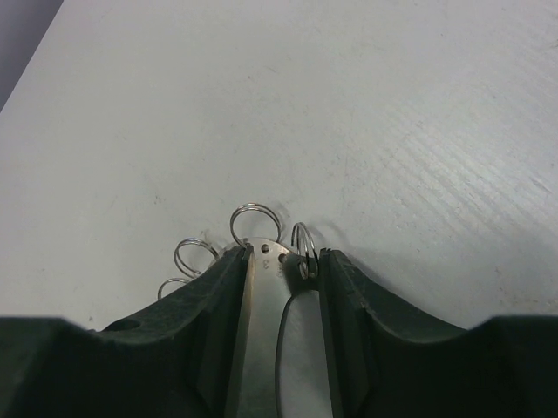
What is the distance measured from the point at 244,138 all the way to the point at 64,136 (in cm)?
15.0

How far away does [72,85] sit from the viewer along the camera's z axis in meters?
0.263

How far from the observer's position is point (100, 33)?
0.833 feet

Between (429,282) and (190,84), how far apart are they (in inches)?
6.17

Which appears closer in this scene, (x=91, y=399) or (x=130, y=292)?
(x=91, y=399)

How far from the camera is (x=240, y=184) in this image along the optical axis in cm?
18.2

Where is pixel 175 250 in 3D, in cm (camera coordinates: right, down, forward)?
(-5.3, 2.1, 19.8)

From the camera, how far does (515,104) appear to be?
127 millimetres

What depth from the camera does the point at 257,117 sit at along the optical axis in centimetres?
18.2

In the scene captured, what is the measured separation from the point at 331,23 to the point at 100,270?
0.184 m

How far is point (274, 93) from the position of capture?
0.178m

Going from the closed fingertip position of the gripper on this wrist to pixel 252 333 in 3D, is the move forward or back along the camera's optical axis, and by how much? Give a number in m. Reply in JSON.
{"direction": "forward", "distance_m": 0.020}

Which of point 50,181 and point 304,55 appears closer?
point 304,55

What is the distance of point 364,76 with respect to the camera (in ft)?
0.514

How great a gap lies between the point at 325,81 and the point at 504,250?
0.323ft

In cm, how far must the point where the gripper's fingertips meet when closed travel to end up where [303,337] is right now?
3.7

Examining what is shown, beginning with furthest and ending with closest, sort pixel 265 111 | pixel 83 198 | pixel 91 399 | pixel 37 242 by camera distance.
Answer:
pixel 37 242
pixel 83 198
pixel 265 111
pixel 91 399

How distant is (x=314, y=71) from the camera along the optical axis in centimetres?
16.9

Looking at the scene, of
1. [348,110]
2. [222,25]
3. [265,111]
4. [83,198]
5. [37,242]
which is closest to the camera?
[348,110]

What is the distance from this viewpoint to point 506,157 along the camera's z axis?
0.127 meters

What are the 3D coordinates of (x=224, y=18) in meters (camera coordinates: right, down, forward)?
(-0.029, -0.101, 0.200)

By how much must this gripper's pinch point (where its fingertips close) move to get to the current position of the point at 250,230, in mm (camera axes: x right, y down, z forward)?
(-15, -8, 27)

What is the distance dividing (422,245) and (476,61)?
0.070 meters

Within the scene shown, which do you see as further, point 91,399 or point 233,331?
point 233,331

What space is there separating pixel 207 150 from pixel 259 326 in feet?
0.299

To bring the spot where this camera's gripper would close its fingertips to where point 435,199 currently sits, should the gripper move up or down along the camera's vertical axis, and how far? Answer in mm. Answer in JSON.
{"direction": "up", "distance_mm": 21}

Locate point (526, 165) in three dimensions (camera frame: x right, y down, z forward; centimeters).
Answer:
(8.3, -1.5, 12.3)
